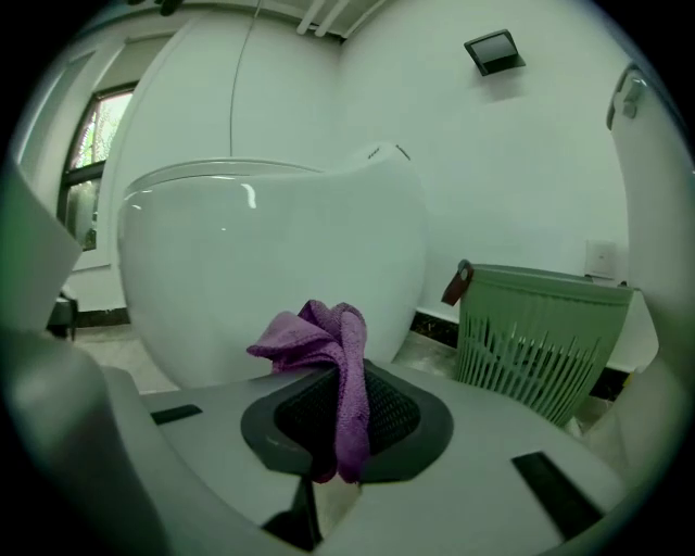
Question: When you look at this photo, can you tell me which of the two, the surface at (x=354, y=247) or the surface at (x=392, y=222), is positioned farther away from the camera that took it?
Answer: surface at (x=392, y=222)

Question: Based on this photo, what's the distance between the surface at (x=447, y=202) and the surface at (x=368, y=248) (millimetres)?
Answer: 466

Question: Estimate depth: the surface at (x=343, y=285). (Unit: millimetres)
Answer: 225

Question: How far is the surface at (x=323, y=163) from where the picture was taken (millimetres)?
Answer: 1017

Question: Which sits closer to the camera, the surface at (x=452, y=224) or the surface at (x=368, y=248), in this frame?
Answer: surface at (x=368, y=248)

Question: Give the depth of the surface at (x=447, y=202) relative to the camera. (Unit: millimetres)
Answer: 494

Question: How far is the surface at (x=343, y=285) away from the surface at (x=452, y=224) (millimetres)?
Answer: 491

